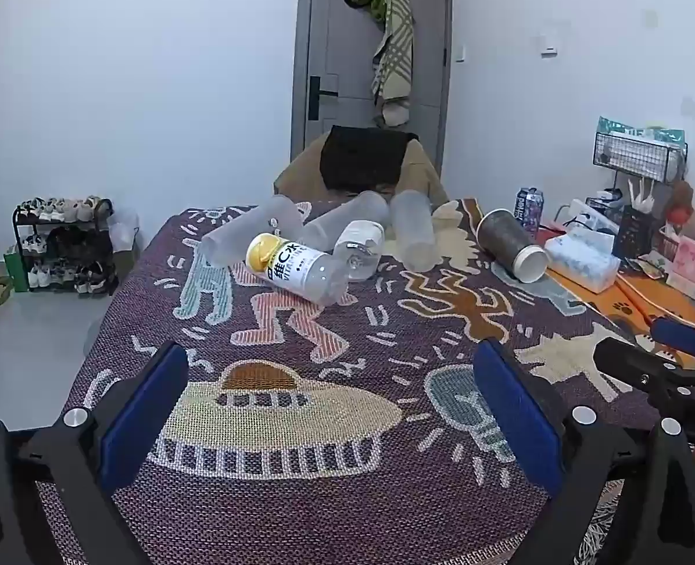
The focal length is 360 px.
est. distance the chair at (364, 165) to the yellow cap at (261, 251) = 80.2 cm.
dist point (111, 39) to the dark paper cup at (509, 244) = 204.5 cm.
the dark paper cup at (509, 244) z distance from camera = 54.7 cm.
